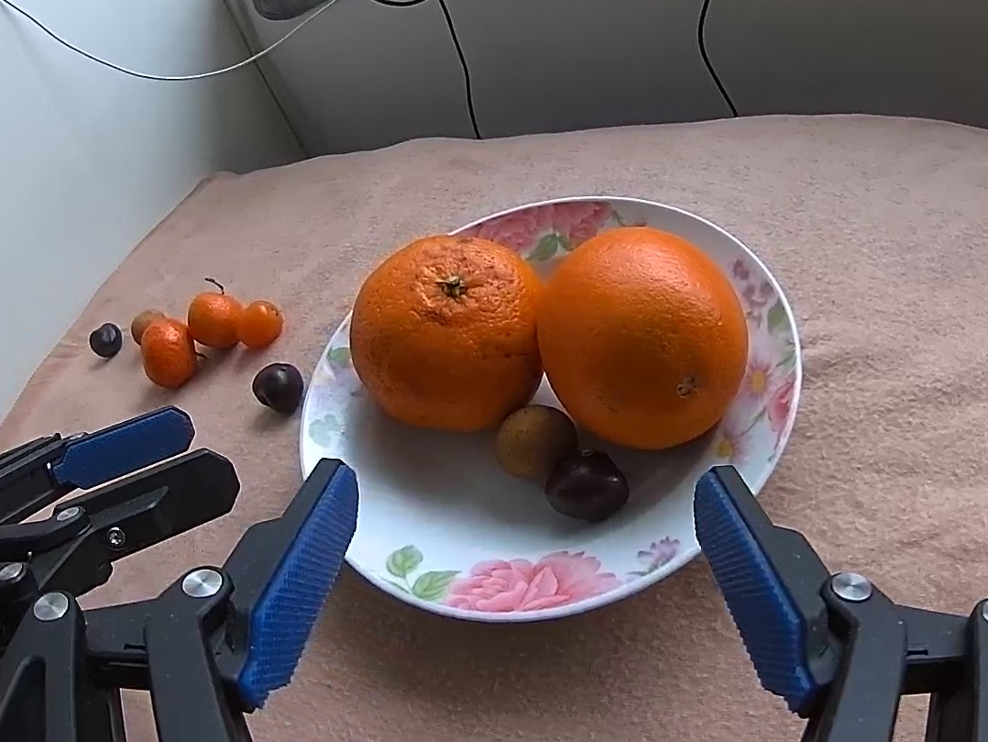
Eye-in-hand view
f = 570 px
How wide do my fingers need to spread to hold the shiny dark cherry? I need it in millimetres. 22 mm
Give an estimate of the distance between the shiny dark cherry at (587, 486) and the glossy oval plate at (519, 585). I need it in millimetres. 36 mm
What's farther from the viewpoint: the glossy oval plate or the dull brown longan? the dull brown longan
